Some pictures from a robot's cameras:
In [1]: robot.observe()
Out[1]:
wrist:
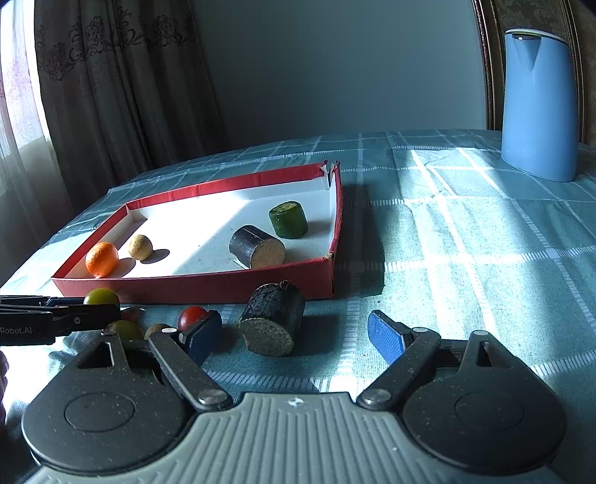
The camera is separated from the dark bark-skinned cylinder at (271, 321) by 0.144 meters.
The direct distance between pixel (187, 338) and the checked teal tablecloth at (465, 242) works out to 0.217 meters.
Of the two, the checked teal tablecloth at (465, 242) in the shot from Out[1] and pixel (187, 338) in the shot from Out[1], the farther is the checked teal tablecloth at (465, 242) in the shot from Out[1].
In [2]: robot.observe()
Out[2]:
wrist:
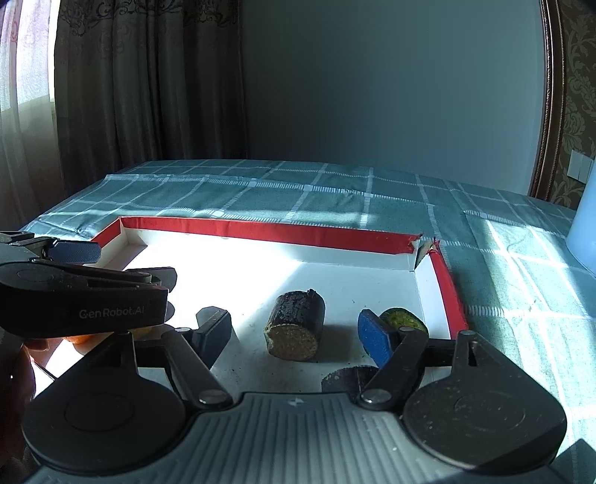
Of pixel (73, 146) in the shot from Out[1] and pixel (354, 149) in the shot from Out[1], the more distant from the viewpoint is pixel (73, 146) in the shot from Out[1].
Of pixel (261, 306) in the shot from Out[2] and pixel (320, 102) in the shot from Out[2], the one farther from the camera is pixel (320, 102) in the shot from Out[2].
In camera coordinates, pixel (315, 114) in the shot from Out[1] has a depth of 1.096 meters.
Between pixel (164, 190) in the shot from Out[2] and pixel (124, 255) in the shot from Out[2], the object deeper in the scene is pixel (164, 190) in the shot from Out[2].
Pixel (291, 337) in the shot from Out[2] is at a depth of 0.156 meters.
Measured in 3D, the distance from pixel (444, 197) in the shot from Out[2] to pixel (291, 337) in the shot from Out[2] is 0.378 meters.
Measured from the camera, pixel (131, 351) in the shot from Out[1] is 0.077 meters away.
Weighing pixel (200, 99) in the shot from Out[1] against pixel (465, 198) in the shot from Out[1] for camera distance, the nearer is pixel (465, 198) in the shot from Out[1].
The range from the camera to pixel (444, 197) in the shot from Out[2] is 0.408 meters.
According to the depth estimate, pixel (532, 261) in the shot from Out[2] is 0.247 meters from the camera.
